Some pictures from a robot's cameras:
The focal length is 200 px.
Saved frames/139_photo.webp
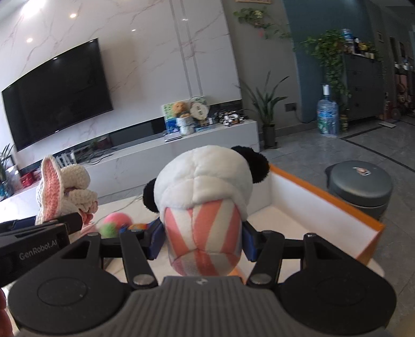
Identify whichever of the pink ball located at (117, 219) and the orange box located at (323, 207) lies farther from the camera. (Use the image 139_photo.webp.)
pink ball
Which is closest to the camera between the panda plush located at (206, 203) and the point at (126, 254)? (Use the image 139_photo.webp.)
point at (126, 254)
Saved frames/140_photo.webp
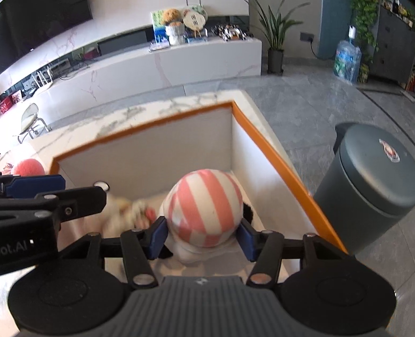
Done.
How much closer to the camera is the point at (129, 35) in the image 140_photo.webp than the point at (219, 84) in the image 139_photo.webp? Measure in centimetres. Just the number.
55.1
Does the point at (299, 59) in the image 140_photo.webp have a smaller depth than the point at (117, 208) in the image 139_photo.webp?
No
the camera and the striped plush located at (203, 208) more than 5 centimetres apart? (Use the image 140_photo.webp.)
Yes
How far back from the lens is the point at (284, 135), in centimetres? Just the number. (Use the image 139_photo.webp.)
212.1
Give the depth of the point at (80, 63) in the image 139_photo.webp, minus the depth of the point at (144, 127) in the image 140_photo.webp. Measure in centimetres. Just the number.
108.5
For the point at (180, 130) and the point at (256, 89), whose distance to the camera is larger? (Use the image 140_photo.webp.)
point at (256, 89)
